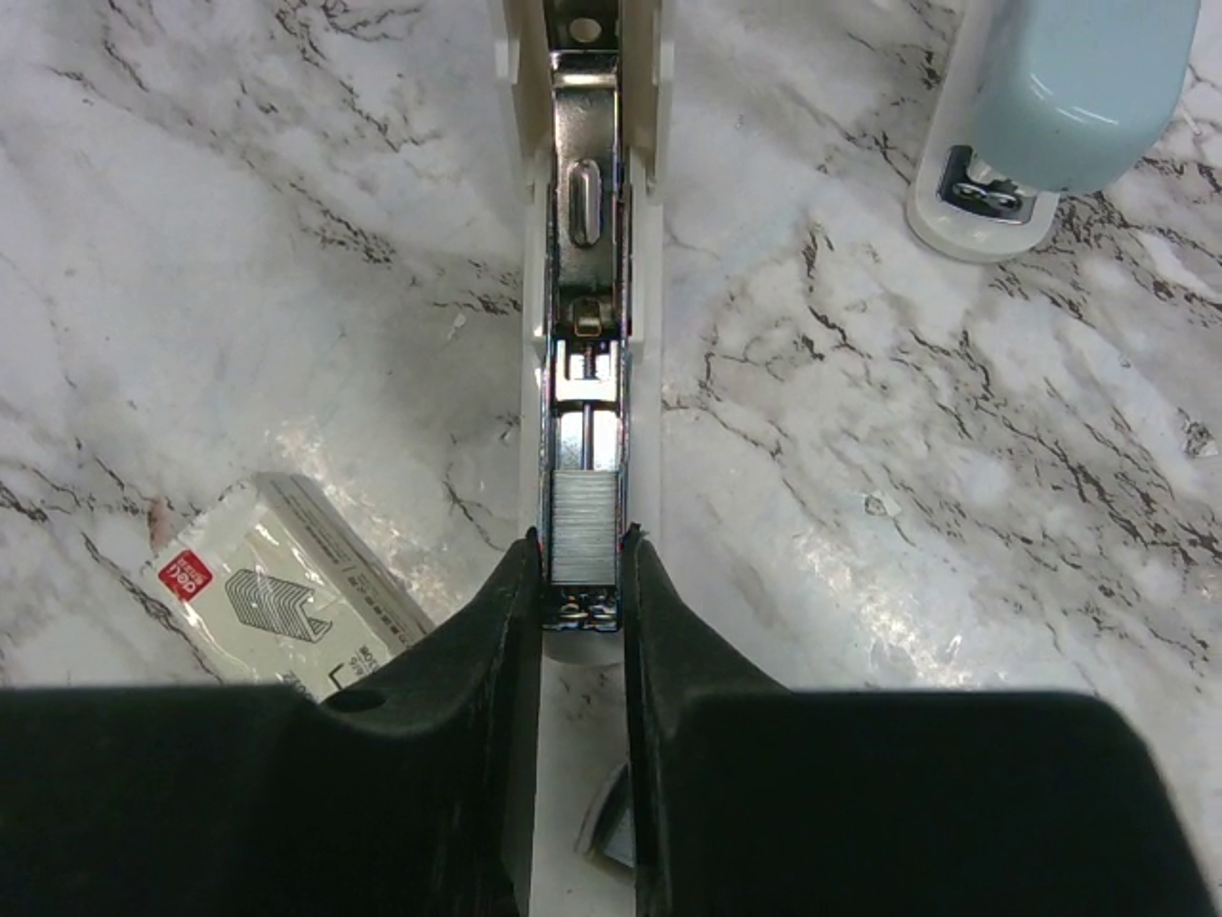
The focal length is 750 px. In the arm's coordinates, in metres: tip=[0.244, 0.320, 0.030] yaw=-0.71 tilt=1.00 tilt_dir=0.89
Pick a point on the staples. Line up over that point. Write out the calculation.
Staples: pixel (583, 520)
Spot straight below the gripper: (585, 561)
Gap right in the picture ≈ 0.001 m
Gap up in the picture ≈ 0.008 m
Picture right, in the arm's axes = (cos(yaw), sin(yaw)) = (cos(-0.71), sin(-0.71)) = (0.758, -0.652)
Picture up, in the arm's axes = (-sin(yaw), cos(yaw)) = (0.652, 0.758)
Move = gap right × picture right + gap up × picture up = 0.001 × (0.758, -0.652) + 0.008 × (0.652, 0.758) = (0.006, 0.005) m
Goal = tip + move = (0.244, 0.320) + (0.006, 0.005) = (0.250, 0.325) m
Distance to move = √(0.006² + 0.005²) = 0.008 m
Lined up to begin with (within 0.02 m)? 0.008 < 0.02, so yes
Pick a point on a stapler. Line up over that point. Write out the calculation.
Stapler: pixel (583, 287)
Spot straight below the gripper: (585, 561)
Gap right in the picture ≈ 0.002 m
Gap up in the picture ≈ 0.049 m
Picture right, in the arm's axes = (cos(yaw), sin(yaw)) = (cos(-0.71), sin(-0.71)) = (0.758, -0.652)
Picture up, in the arm's axes = (-sin(yaw), cos(yaw)) = (0.652, 0.758)
Move = gap right × picture right + gap up × picture up = 0.002 × (0.758, -0.652) + 0.049 × (0.652, 0.758) = (0.033, 0.036) m
Goal = tip + move = (0.244, 0.320) + (0.033, 0.036) = (0.277, 0.356) m
Distance to move = √(0.033² + 0.036²) = 0.049 m
Lined up to begin with (within 0.02 m)? 0.049 ≥ 0.02, so no
